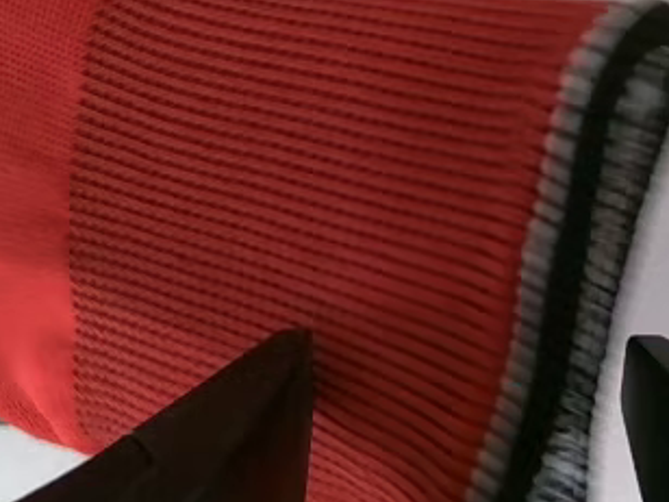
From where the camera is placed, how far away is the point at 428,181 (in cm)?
9.9

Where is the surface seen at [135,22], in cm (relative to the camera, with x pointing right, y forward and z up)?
(-2.8, 11.9, 3.2)

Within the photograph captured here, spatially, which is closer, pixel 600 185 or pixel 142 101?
pixel 600 185

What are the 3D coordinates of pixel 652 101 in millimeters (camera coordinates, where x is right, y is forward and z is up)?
(36, 91, 17)

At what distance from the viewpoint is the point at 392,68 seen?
10.2cm

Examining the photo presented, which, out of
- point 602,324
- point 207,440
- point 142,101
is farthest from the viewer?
point 142,101

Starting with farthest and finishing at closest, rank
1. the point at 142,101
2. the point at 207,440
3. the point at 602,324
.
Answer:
the point at 142,101
the point at 602,324
the point at 207,440

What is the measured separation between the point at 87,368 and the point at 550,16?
82mm

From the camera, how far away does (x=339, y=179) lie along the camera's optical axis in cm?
10.4

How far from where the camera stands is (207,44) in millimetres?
114

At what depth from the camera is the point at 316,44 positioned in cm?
10.7

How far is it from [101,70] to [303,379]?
56 mm

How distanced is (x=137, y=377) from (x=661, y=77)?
81 millimetres

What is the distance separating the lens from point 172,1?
0.387 ft

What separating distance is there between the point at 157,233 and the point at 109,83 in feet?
0.074

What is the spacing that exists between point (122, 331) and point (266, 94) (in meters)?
0.040

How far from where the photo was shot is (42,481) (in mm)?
175

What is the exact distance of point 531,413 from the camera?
93 mm

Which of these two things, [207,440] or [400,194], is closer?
[207,440]

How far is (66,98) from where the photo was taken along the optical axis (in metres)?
0.124

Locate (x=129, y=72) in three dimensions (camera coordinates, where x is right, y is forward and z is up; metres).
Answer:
(-0.028, 0.118, 0.025)

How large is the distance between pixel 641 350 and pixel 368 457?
3.5cm

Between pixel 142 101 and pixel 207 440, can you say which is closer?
pixel 207 440
